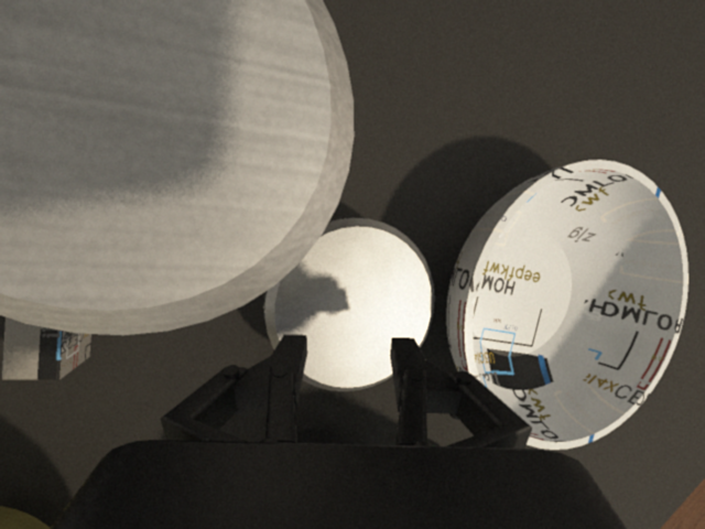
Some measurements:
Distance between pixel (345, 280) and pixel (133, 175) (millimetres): 114 millimeters
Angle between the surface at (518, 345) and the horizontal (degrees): 0 degrees
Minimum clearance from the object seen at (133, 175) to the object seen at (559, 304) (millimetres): 87 millimeters
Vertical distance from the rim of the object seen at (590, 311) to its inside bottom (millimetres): 46 millimeters
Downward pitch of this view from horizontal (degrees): 72 degrees
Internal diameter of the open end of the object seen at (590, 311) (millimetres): 148 millimeters
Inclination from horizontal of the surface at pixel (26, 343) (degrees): 0 degrees
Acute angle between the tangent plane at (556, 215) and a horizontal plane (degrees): 39 degrees
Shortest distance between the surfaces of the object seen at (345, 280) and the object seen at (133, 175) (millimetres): 9 millimeters
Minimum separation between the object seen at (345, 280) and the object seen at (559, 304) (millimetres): 8 millimeters
